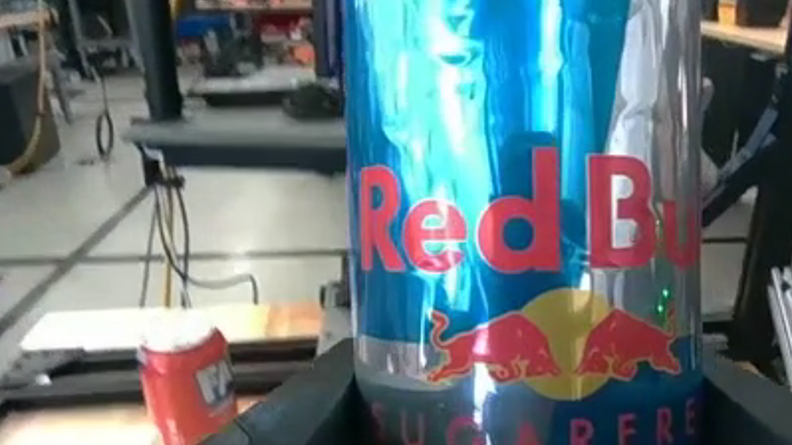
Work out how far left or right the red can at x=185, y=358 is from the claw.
left 8.5 inches

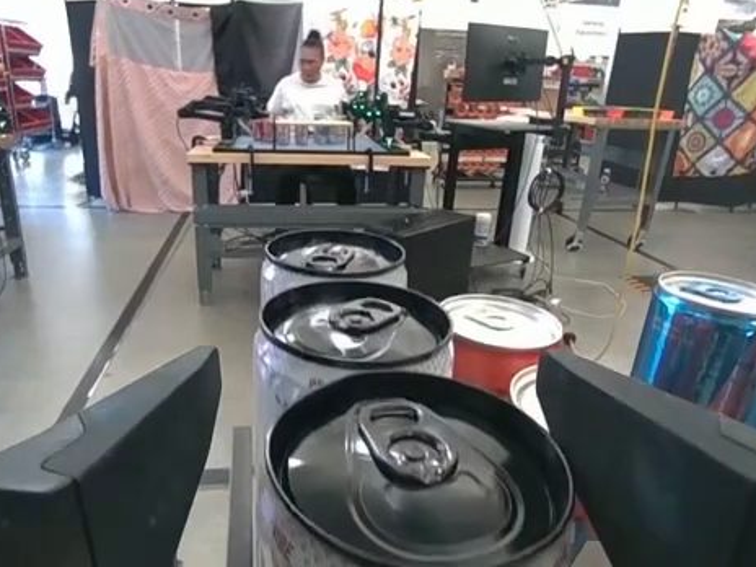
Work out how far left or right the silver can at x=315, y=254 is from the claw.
left 0.7 inches

